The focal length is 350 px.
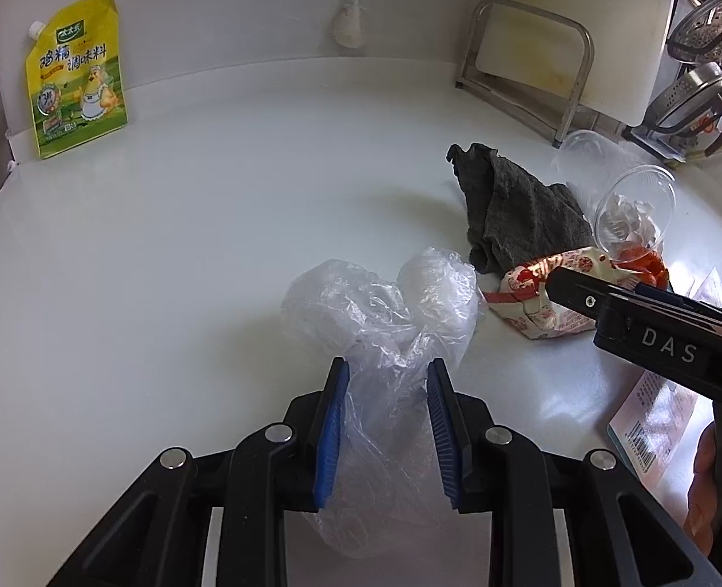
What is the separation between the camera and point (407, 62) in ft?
1.40

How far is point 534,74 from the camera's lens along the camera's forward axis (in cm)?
35.2

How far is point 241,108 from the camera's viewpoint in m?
0.34

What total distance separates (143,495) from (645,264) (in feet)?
0.94

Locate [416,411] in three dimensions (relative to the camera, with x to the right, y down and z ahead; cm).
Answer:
(2.0, 4.4, 12.5)

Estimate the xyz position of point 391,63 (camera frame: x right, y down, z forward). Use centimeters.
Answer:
(3.8, -32.6, 42.0)

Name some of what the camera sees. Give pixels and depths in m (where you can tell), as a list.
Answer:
- glossy white worktop [187, 252]: 0.187 m
- yellow seasoning pouch [76, 74]
- crumpled clear plastic bag [381, 309]
- metal rack [587, 59]: 0.270 m
- white cutting board [587, 12]: 0.249 m

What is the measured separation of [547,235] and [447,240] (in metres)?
0.06

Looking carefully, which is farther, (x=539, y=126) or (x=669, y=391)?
(x=539, y=126)

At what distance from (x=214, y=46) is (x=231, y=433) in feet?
1.34

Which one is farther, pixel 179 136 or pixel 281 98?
pixel 281 98

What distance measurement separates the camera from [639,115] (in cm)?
25.8

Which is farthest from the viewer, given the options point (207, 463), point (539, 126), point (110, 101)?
point (539, 126)

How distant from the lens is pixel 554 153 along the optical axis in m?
0.35

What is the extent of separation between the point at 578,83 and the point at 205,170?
0.41m

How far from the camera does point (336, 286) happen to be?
125 mm

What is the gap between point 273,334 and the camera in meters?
0.16

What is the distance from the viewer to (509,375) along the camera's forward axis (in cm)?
15.4
